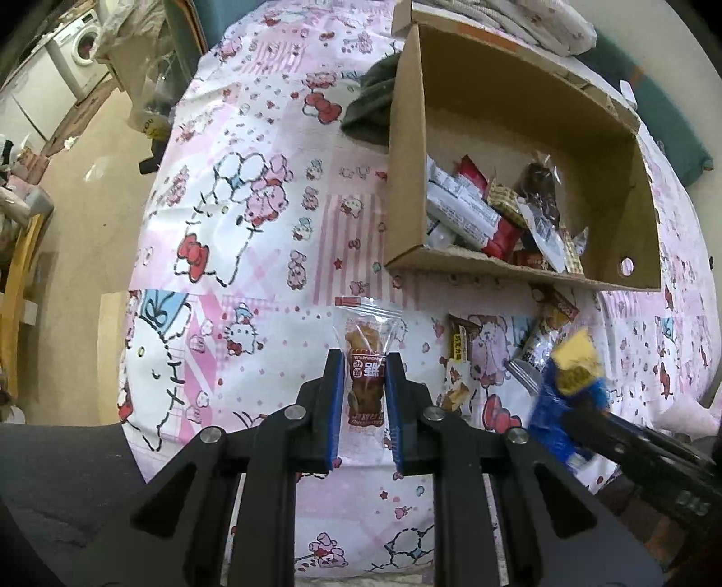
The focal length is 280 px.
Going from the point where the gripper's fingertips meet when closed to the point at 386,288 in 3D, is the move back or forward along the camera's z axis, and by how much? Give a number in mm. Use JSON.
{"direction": "forward", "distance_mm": 84}

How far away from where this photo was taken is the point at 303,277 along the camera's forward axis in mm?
204

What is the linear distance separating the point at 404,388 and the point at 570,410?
0.104 metres

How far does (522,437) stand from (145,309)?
10.33 inches

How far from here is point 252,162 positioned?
23.2cm

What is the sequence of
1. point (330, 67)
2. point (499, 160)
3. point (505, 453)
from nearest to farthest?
point (505, 453)
point (499, 160)
point (330, 67)

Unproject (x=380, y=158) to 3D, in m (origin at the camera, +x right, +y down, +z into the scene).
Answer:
(0.017, -0.127, 0.250)

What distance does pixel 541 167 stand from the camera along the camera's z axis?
23.5 centimetres

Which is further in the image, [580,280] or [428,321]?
[428,321]

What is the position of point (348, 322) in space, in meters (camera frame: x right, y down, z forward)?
(-0.006, 0.014, 0.122)

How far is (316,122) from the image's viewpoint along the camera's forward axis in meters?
0.254

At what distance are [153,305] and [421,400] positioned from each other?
221 millimetres

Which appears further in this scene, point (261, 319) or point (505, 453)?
point (261, 319)

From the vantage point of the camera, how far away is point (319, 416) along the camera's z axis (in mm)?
78

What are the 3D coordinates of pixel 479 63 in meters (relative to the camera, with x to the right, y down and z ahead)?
(0.097, -0.189, 0.160)

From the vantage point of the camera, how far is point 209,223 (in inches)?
8.29

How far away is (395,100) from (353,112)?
0.051 m

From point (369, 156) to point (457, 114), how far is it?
107 mm

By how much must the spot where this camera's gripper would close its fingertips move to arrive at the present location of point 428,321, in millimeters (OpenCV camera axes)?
(51, -10, 81)

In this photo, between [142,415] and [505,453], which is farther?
[142,415]

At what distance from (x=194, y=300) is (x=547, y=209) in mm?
315

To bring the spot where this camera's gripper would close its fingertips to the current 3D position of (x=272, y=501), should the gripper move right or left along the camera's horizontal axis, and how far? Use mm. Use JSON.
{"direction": "left", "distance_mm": 19}

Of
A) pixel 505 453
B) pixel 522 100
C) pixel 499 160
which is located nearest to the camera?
pixel 505 453

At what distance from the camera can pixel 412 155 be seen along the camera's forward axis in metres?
0.145

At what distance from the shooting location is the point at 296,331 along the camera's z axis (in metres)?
0.195

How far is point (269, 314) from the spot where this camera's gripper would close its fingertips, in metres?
0.095

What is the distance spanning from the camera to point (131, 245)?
2.127 feet
